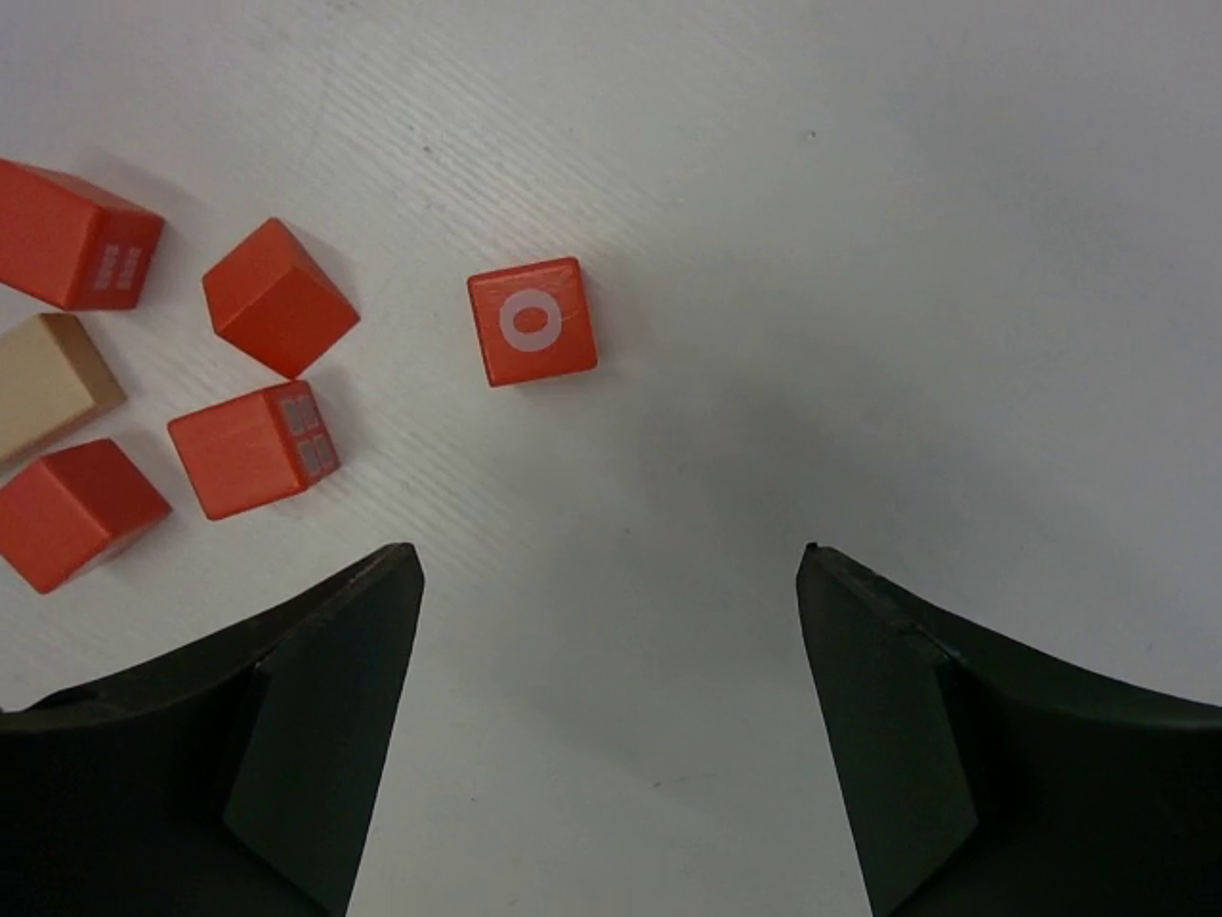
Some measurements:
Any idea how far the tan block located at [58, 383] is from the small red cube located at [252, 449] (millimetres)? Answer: 65 mm
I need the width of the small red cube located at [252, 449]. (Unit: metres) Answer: 0.04 m
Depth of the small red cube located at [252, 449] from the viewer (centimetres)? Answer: 20 cm
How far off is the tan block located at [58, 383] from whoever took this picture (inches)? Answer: 8 in
